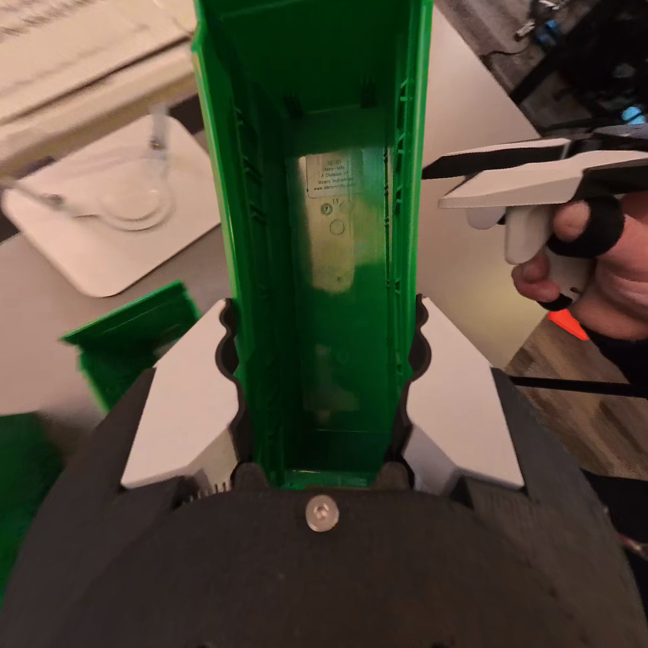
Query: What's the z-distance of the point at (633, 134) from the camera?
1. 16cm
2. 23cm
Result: 1. 16cm
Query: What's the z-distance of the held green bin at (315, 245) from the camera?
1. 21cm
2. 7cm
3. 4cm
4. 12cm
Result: 1. 21cm
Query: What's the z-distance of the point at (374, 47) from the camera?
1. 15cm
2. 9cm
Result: 1. 15cm
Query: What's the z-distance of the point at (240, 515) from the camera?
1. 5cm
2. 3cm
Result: 1. 5cm
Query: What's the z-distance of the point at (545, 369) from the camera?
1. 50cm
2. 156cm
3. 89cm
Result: 2. 156cm
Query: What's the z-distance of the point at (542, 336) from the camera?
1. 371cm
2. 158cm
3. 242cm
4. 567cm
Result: 2. 158cm
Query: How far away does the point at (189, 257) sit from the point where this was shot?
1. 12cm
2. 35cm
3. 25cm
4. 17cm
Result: 2. 35cm
